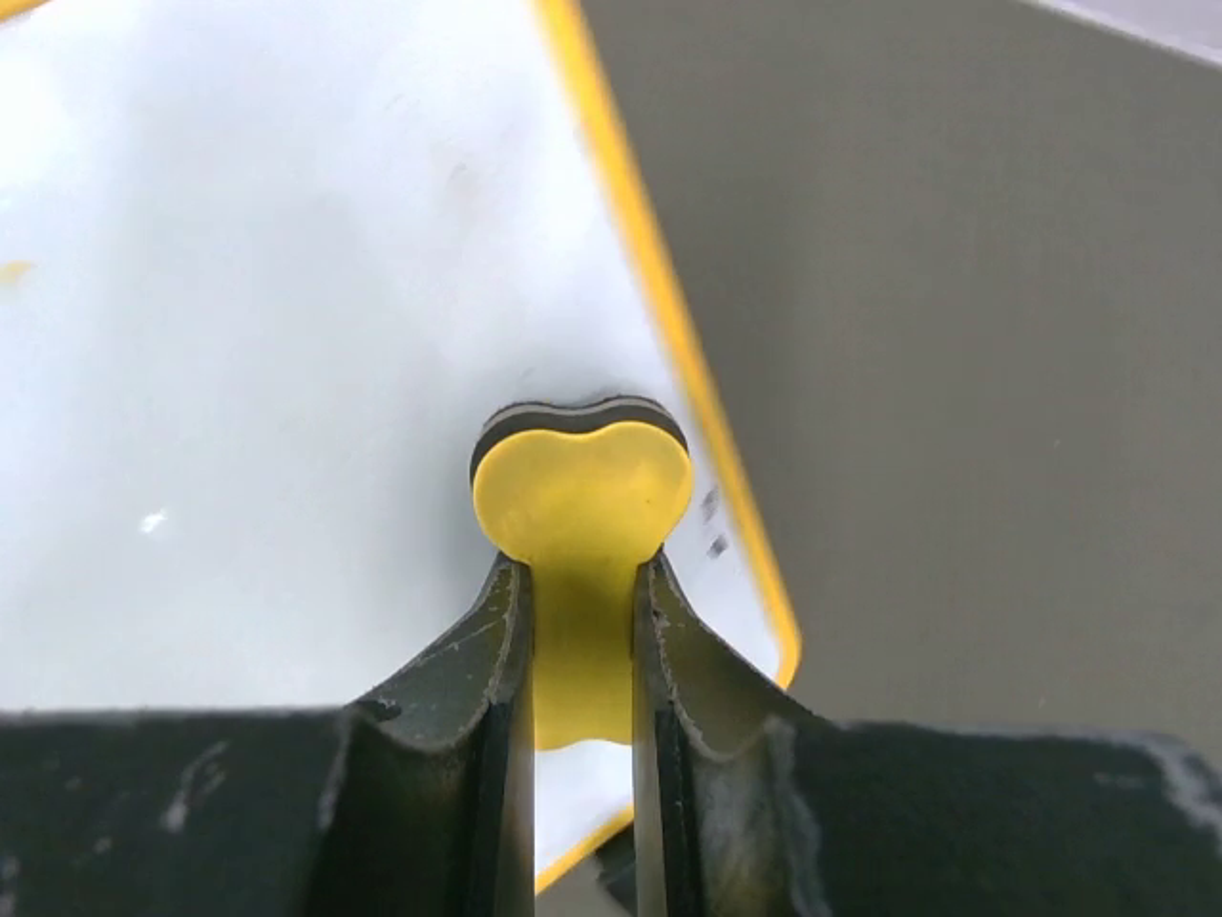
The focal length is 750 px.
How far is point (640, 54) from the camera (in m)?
0.26
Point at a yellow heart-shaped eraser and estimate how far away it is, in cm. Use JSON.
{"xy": [579, 488], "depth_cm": 12.9}
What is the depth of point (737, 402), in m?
0.24
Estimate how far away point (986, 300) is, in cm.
25.9
